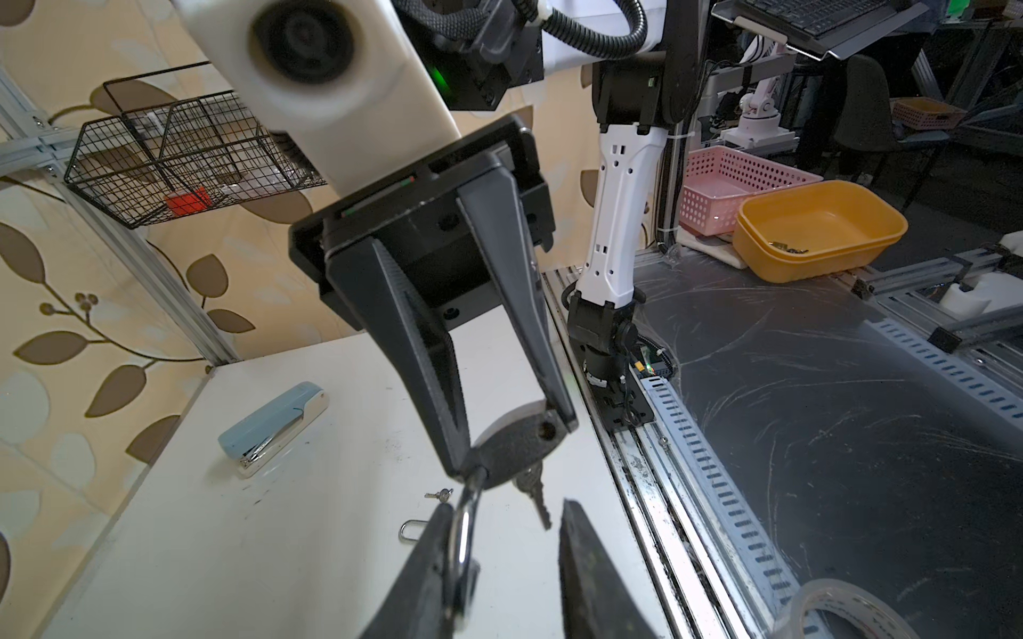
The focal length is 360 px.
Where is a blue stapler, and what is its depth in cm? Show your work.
Pixel: (273, 426)
Endpoints: (262, 405), (289, 443)
Size in pixels = √((289 - 262)² + (443 - 405)²) = 47 px
Real size ≈ 6.8 cm
Depth = focal length · real size / size in pixels = 360 · 6.8 / 47 = 52.1 cm
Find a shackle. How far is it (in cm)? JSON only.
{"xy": [462, 531], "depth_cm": 8.4}
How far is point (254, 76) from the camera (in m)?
0.07
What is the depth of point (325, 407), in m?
0.61
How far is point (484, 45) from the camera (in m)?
0.18
